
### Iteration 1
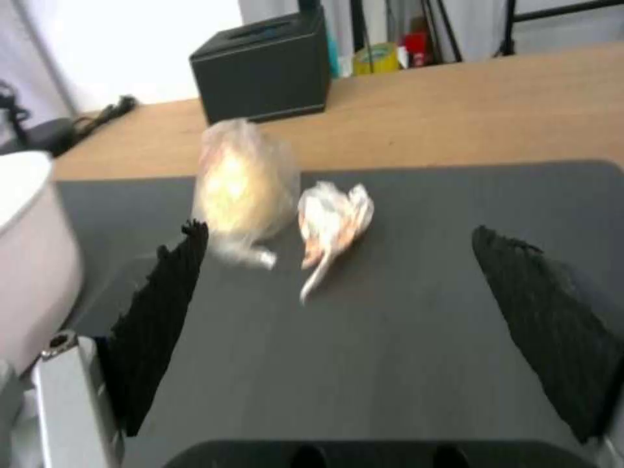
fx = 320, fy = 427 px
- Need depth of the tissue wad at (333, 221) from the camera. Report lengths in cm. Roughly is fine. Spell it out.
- Twenty-six centimetres
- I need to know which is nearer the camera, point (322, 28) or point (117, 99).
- Point (322, 28)
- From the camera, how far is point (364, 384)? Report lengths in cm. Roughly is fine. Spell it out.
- Twenty-one centimetres
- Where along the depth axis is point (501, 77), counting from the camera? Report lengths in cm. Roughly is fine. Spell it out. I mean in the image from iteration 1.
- Forty-five centimetres
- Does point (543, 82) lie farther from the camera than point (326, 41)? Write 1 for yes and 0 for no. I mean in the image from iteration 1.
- 0

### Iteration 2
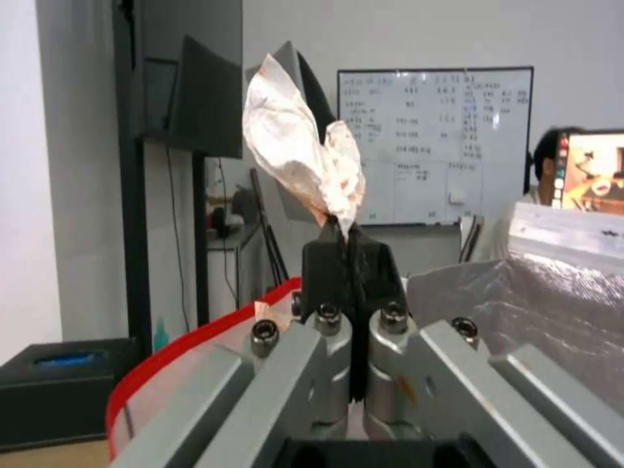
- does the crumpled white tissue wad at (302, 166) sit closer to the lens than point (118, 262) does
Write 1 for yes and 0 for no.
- 1
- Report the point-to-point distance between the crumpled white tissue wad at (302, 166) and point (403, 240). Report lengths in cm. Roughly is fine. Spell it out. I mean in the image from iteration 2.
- Three hundred three centimetres

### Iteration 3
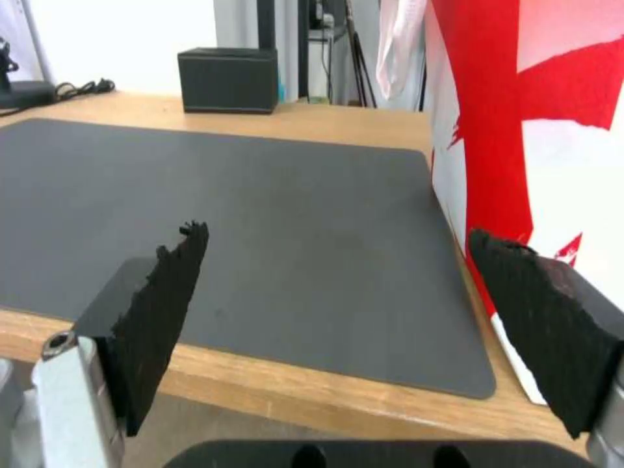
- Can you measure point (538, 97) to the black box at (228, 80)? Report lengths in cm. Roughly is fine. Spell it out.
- Sixty-three centimetres

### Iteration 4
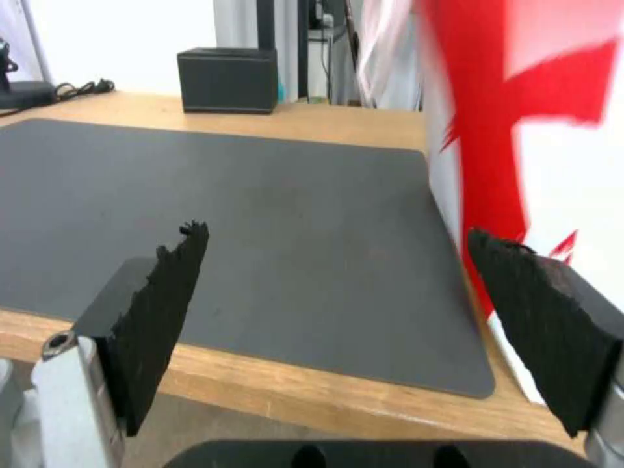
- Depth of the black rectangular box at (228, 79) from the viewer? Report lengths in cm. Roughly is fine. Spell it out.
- Sixty-nine centimetres
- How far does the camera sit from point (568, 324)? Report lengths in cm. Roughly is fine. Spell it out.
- Eight centimetres
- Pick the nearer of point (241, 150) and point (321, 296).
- Point (321, 296)
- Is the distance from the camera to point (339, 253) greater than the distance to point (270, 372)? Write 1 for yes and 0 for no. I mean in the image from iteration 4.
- 1
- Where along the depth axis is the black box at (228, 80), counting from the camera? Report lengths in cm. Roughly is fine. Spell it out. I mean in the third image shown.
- Sixty-nine centimetres
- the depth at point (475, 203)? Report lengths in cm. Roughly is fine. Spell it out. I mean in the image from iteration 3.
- Twenty-two centimetres
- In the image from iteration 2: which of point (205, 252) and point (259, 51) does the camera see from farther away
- Point (259, 51)
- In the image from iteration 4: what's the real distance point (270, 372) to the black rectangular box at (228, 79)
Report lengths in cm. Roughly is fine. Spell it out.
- Fifty-eight centimetres
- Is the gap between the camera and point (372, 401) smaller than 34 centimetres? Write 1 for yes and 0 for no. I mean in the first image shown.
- 1
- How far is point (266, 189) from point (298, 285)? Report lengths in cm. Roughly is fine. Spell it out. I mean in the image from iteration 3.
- Seventeen centimetres
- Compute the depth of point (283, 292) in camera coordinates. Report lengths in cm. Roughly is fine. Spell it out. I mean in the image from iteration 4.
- Twenty-nine centimetres
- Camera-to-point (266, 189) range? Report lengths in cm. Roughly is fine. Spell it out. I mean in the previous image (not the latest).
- Forty-three centimetres
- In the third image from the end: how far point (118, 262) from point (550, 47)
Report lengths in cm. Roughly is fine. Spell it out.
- Three hundred forty-seven centimetres
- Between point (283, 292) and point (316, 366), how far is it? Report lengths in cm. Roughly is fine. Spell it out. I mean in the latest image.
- Seven centimetres
